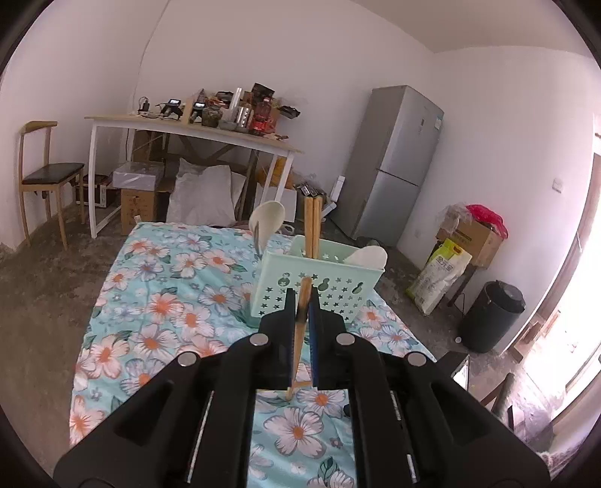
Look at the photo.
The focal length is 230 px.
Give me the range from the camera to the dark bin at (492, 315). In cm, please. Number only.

102.5

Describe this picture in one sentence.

A black gripper holds a wooden utensil over a table with a floral cloth and a pale green basket of utensils, in a white-walled room with a grey fridge, a chair and a cluttered table.

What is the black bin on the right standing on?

The floor

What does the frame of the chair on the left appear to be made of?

Wood

